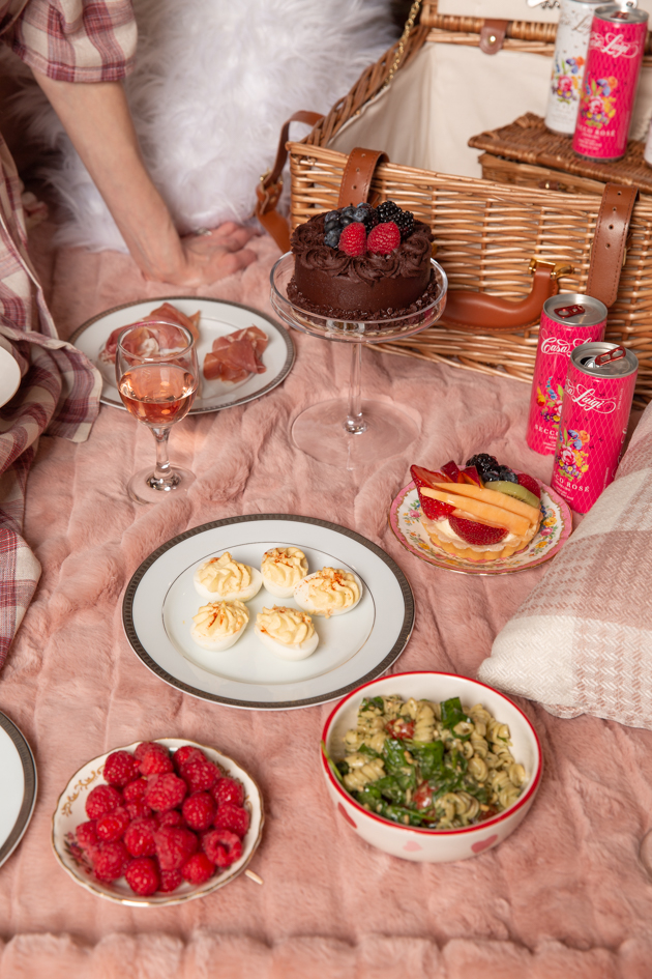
More than 40cm between the camera and the bowl of pasta salad near [431, 765]? Answer yes or no. Answer: yes
How far away does the white plate near [248, 657] sit from the point where this was shot? Answer: 99.7cm
So how far is the plate of cured meat near [219, 346] from the bowl of pasta salad near [431, 765]? Answer: 61.3cm
From this vantage point, how far off is the plate of raspberries near [157, 823]? Answer: 85.1cm
